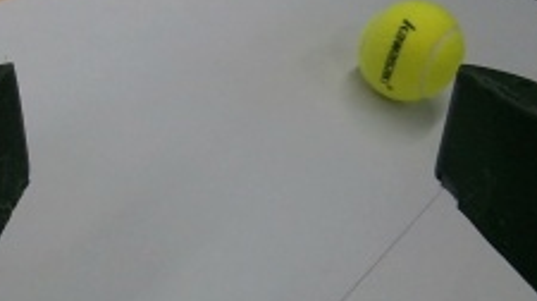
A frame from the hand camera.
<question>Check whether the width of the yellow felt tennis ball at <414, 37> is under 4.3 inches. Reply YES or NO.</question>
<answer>YES</answer>
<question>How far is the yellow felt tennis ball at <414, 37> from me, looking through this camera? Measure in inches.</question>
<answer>12.5 inches</answer>
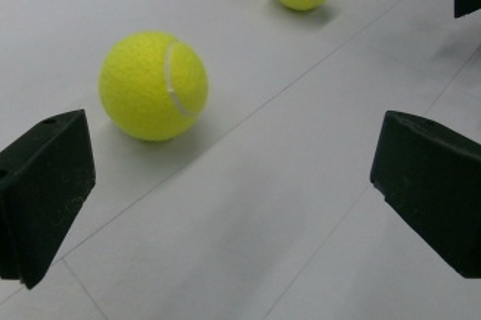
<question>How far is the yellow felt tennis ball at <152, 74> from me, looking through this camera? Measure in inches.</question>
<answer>6.7 inches</answer>
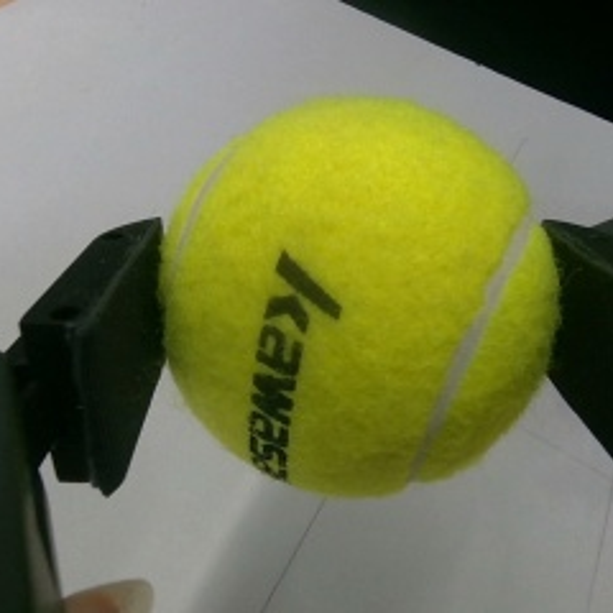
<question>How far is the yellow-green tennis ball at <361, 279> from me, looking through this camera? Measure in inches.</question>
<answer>3.0 inches</answer>
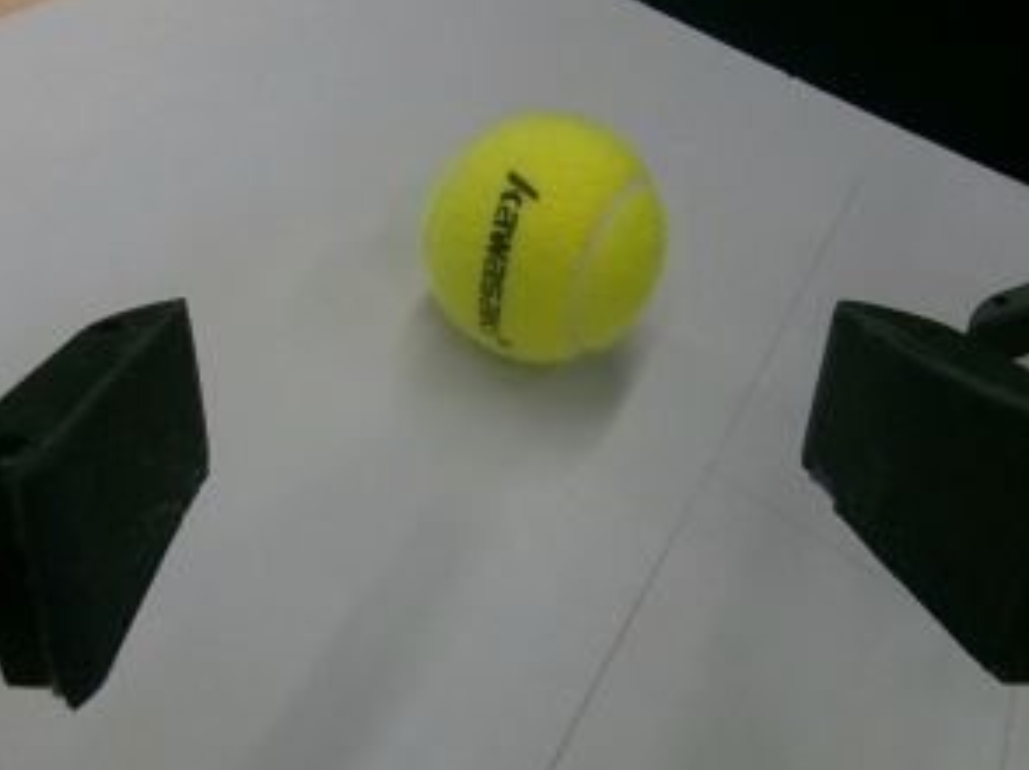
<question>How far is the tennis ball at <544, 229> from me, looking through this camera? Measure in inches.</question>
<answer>7.1 inches</answer>
